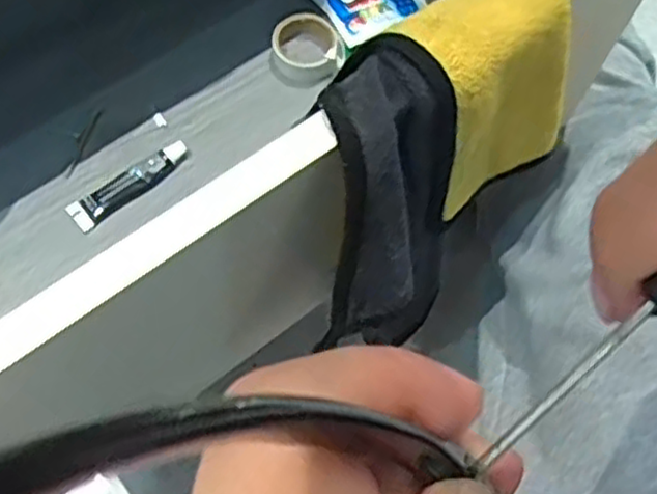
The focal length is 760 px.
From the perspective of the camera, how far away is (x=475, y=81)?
337 millimetres

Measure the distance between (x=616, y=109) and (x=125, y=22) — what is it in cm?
37.5

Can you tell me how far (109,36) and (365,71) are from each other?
0.303 meters

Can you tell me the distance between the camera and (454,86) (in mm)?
333

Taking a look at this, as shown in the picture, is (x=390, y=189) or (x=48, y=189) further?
(x=48, y=189)

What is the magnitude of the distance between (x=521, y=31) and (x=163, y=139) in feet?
0.884

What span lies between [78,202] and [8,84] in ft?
0.360

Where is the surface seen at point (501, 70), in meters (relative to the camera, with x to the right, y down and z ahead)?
(0.079, -0.081, 0.348)

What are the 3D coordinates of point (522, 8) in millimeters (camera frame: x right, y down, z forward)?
(87, -107, 341)

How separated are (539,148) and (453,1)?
143 millimetres

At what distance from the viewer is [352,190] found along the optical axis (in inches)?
13.19

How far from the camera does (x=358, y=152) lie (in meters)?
0.323

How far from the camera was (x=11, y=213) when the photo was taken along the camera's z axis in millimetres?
498

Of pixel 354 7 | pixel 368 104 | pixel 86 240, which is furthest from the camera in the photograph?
pixel 354 7

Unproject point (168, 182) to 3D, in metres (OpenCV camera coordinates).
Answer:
(-0.107, -0.043, 0.506)

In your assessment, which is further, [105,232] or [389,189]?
[105,232]

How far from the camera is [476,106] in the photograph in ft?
1.145

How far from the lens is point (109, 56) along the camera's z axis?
1.841 feet

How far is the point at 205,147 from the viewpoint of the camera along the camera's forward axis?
52.2 centimetres

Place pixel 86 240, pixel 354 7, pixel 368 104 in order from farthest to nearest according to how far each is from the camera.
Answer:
pixel 354 7
pixel 86 240
pixel 368 104

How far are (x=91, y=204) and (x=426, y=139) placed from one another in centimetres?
24.9

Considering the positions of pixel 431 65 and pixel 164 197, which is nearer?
pixel 431 65

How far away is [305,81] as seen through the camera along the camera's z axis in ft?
1.772
